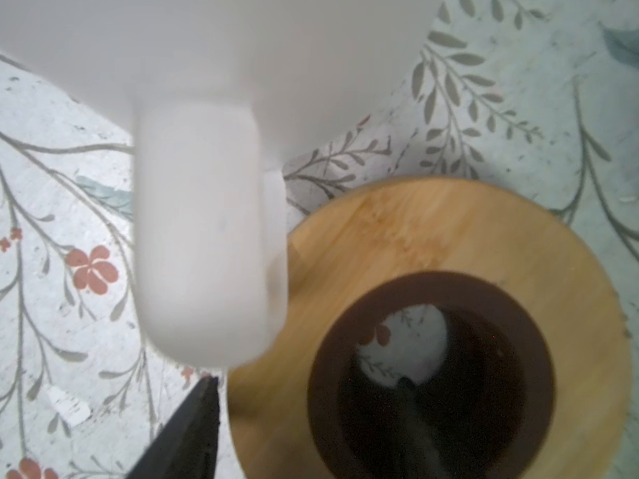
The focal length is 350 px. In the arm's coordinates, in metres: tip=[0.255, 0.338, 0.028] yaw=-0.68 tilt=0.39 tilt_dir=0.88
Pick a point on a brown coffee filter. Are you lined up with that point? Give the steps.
Brown coffee filter: at (451, 244)
Spot straight below the gripper: (303, 397)
Gap right in the picture ≈ 0.034 m
Gap up in the picture ≈ 0.040 m
Picture right, in the arm's axes = (cos(yaw), sin(yaw)) = (cos(-0.68), sin(-0.68)) = (0.778, -0.629)
Picture up, in the arm's axes = (-sin(yaw), cos(yaw)) = (0.629, 0.778)
Move = gap right × picture right + gap up × picture up = 0.034 × (0.778, -0.629) + 0.040 × (0.629, 0.778) = (0.052, 0.010) m
Goal = tip + move = (0.255, 0.338) + (0.052, 0.010) = (0.307, 0.348) m
Distance to move = √(0.052² + 0.010²) = 0.053 m
Lined up (within 0.02 m)? 0.053 ≥ 0.02, so no
